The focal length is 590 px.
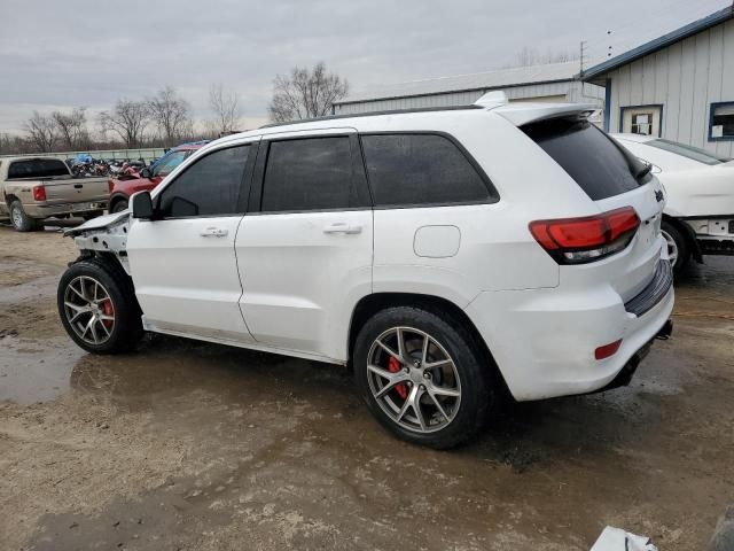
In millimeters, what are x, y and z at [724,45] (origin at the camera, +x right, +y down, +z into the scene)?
(6768, -4356, 11203)

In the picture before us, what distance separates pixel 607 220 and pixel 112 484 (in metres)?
2.87

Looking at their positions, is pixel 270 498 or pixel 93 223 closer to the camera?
pixel 270 498

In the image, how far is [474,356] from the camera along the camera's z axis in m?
3.03

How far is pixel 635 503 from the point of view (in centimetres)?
280

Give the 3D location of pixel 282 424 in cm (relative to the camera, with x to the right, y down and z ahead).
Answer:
(-54, 95, 377)

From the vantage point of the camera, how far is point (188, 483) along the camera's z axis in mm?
3139

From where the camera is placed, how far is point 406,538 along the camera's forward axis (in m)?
2.62

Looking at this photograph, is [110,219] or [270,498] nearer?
[270,498]

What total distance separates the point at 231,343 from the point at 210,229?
0.83 meters

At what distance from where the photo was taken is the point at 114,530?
279 cm

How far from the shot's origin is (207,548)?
2641mm

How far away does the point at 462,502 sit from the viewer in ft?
9.42

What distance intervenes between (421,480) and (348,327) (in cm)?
93

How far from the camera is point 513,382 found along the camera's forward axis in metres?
2.96

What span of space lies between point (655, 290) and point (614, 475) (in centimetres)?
102

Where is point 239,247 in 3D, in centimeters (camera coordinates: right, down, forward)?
(-83, -18, 383)

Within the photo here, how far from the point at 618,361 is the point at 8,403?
4141 mm

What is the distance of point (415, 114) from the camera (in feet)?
10.8

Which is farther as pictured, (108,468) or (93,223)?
(93,223)

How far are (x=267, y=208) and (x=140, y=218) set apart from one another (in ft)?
3.72

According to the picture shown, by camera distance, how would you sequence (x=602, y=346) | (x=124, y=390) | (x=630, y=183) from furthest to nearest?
(x=124, y=390)
(x=630, y=183)
(x=602, y=346)

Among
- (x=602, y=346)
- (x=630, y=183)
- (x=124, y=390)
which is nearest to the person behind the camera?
(x=602, y=346)
